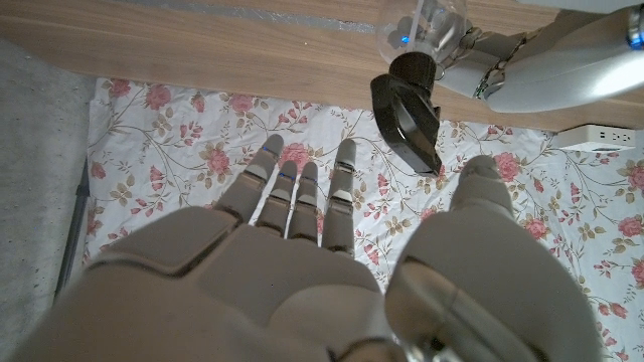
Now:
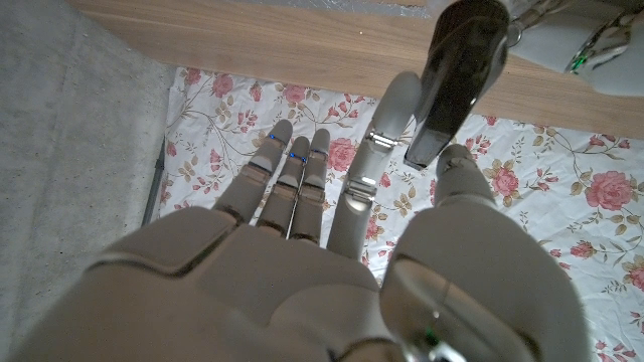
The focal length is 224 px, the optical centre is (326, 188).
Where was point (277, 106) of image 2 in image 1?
[223, 116]
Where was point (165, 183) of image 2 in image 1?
[93, 211]
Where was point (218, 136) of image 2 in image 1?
[158, 151]
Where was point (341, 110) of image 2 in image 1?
[291, 116]
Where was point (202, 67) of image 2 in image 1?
[131, 78]
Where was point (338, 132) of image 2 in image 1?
[290, 137]
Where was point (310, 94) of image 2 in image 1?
[258, 102]
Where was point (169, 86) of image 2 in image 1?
[88, 100]
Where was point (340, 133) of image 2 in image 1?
[292, 138]
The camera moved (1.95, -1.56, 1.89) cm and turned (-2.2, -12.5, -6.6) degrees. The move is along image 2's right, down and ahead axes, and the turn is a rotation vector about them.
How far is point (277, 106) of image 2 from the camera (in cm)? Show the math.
In image 1: (223, 116)
Lens distortion: small
Without the rotation = (223, 116) rotated by (2.2, 12.5, 6.6) degrees = (285, 104)
Disparity in x = 285 - 277 = 8 px, too small to triangulate
Depth ≈ 59.3 cm
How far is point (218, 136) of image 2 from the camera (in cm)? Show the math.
In image 1: (158, 151)
Lens distortion: small
Without the rotation = (158, 151) rotated by (2.2, 12.5, 6.6) degrees = (228, 133)
Disparity in x = 228 - 218 = 10 px
Pixels from centre = 228 - 326 = -98 px
Depth = (focal length · move right - pixels from centre · move ahead) / disparity = (224 · 1.95 - (-98) · 1.89) / 10 = (436.8 - (-185.22)) / 10 = 622.02 / 10 = 62.2 cm
